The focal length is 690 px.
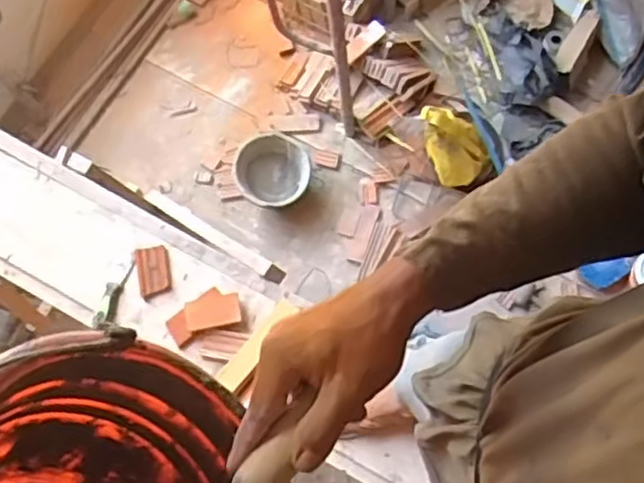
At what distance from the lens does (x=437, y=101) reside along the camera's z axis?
2.678 meters

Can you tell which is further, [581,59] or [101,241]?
[581,59]

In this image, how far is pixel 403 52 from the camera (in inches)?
104.41

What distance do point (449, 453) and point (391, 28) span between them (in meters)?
2.314

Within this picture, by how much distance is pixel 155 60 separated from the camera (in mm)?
2829

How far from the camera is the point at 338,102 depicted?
8.521 feet

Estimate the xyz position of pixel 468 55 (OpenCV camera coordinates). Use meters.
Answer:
(0.587, -0.743, 2.733)

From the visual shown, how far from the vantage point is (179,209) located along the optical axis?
1.960m

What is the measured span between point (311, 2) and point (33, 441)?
2.495 m

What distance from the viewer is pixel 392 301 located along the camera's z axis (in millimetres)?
424

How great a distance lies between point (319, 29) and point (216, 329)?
174.1 centimetres

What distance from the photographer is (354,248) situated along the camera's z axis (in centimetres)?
259.1

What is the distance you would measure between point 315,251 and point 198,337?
1130 millimetres

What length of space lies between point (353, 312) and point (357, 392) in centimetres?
4.8

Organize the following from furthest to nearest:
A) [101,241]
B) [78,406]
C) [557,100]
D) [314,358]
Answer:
[557,100], [101,241], [78,406], [314,358]

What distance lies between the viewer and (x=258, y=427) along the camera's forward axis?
423 mm

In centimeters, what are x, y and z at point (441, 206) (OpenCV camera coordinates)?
(45.2, -13.4, 257.3)

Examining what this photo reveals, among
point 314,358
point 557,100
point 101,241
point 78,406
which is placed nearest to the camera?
point 314,358

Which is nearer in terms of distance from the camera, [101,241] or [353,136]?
[101,241]

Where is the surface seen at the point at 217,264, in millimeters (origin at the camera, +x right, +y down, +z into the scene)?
(-228, 50, 1555)

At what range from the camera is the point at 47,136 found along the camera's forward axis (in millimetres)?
2746

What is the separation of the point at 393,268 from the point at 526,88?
7.620 ft

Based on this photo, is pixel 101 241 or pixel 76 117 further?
pixel 76 117
